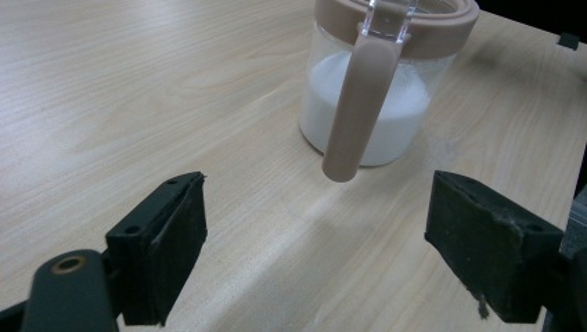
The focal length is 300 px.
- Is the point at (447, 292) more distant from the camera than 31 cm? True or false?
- false
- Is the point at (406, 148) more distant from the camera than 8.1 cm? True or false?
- true
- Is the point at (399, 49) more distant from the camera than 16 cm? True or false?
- false
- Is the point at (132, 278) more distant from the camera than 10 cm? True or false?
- false
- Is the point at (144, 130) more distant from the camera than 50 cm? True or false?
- false
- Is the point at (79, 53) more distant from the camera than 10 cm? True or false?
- true
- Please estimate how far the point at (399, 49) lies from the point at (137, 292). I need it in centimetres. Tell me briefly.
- A string stretched from the point at (399, 49) to the point at (137, 292) would measure 11.5 cm.
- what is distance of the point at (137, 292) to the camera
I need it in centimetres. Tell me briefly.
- The point at (137, 292) has a depth from the camera of 6.5 cm.
